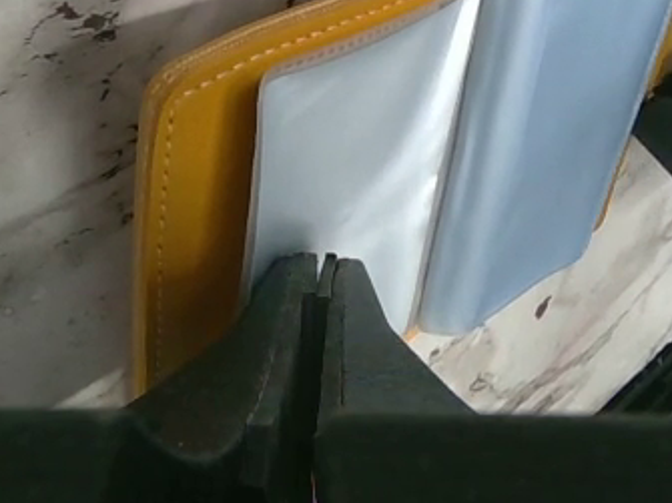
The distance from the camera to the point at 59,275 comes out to 12 centimeters.
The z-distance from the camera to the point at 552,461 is 3 centimeters.
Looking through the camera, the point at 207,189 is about 12 centimeters away.
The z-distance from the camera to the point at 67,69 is 10 centimeters.
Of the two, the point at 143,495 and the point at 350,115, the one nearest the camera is the point at 143,495.
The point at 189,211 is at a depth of 12 centimeters.
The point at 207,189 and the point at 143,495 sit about 8 centimeters from each other.
